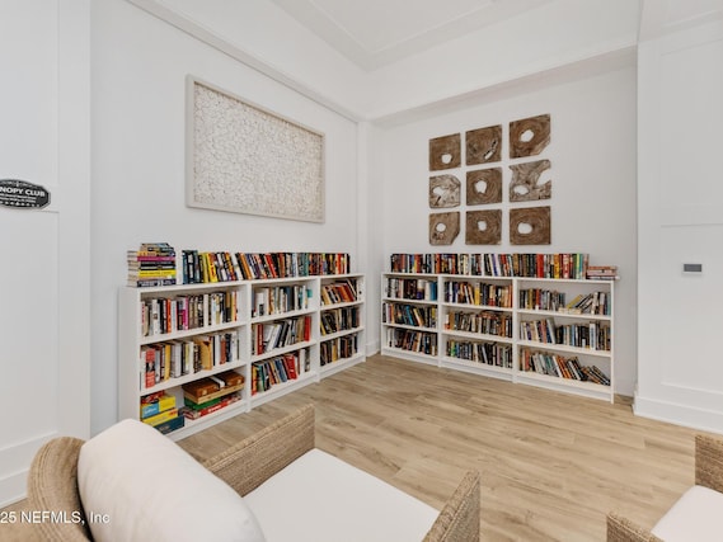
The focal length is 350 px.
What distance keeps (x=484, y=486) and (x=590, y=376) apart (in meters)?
1.81

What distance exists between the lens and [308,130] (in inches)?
140

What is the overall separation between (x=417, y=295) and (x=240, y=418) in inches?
85.1

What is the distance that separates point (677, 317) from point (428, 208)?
2.50m

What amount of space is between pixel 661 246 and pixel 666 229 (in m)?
0.13

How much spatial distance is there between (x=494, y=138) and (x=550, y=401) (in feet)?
8.48

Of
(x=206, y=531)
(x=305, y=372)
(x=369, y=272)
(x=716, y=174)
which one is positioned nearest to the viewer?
(x=206, y=531)

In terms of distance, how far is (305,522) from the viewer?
3.45ft

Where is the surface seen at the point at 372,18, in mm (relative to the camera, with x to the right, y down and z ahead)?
(117, -2401, 3290)

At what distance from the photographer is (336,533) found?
3.30 feet

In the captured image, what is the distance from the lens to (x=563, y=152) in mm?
3212

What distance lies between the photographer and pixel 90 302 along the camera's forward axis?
84.0 inches

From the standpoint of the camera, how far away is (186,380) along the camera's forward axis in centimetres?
241

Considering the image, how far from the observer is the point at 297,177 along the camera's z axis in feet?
11.3

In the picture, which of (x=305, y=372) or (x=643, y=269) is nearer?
(x=643, y=269)

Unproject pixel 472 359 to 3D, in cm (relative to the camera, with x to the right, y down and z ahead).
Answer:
(117, 93, 358)

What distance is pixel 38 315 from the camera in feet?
6.26

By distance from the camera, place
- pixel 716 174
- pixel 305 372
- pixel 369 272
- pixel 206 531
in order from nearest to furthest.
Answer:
pixel 206 531
pixel 716 174
pixel 305 372
pixel 369 272

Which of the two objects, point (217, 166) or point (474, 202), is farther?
point (474, 202)

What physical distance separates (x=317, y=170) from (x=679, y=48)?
3.08 meters

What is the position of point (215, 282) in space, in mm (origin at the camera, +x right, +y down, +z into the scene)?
(-1077, 86, 2623)

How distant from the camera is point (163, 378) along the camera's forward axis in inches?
91.8

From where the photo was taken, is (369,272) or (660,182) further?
(369,272)
